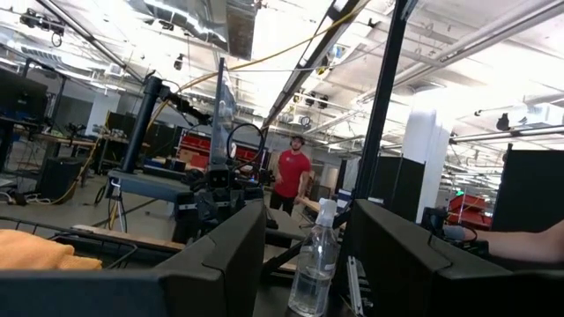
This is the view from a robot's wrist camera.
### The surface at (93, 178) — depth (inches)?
233.0 in

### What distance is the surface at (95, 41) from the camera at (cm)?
521.6 cm

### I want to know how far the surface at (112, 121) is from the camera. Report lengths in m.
5.712 m

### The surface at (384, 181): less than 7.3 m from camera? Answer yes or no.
Yes

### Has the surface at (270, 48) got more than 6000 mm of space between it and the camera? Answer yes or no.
No

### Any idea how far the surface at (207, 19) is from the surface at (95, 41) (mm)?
2995 mm

